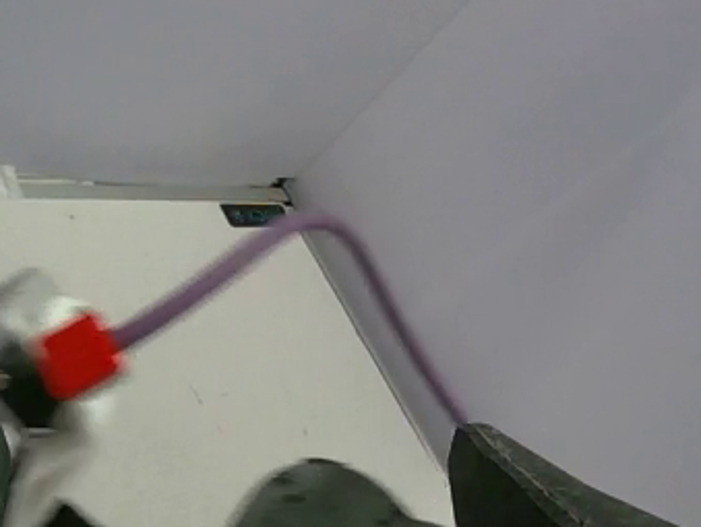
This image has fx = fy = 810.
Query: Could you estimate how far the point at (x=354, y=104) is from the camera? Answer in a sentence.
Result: Along the camera's viewing axis, the point at (x=354, y=104) is 100.6 centimetres out.
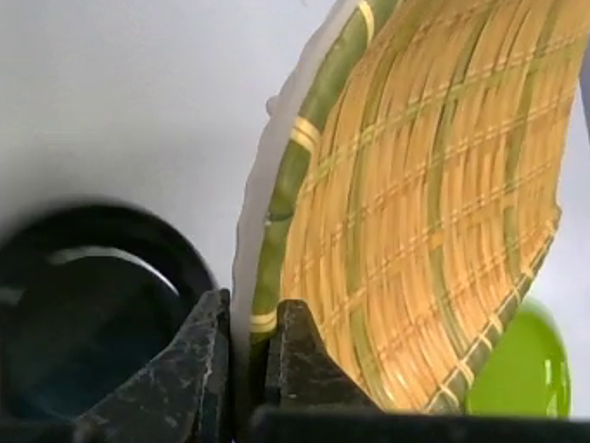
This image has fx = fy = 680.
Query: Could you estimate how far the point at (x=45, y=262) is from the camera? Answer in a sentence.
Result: Along the camera's viewing axis, the point at (x=45, y=262) is 33.7 centimetres out.
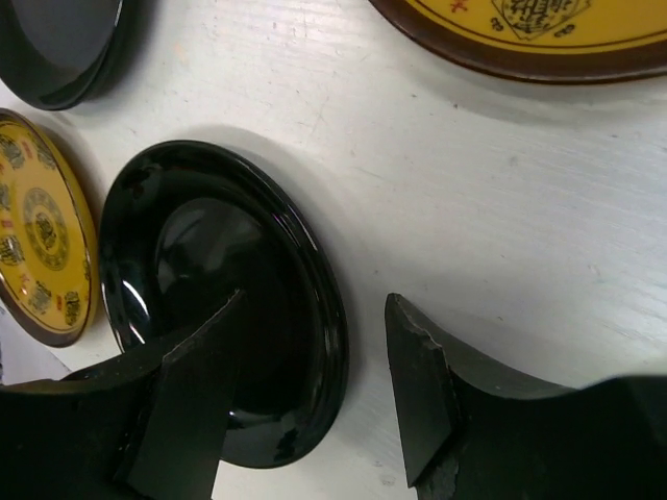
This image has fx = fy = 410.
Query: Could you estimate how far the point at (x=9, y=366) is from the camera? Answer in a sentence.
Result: Along the camera's viewing axis, the point at (x=9, y=366) is 37.2 centimetres out.
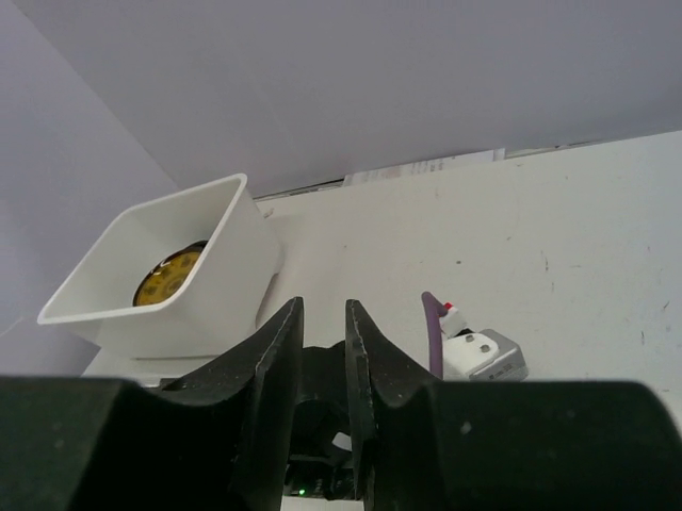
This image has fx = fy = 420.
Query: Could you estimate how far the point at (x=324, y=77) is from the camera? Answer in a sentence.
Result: Along the camera's viewing axis, the point at (x=324, y=77) is 72.5 centimetres out.
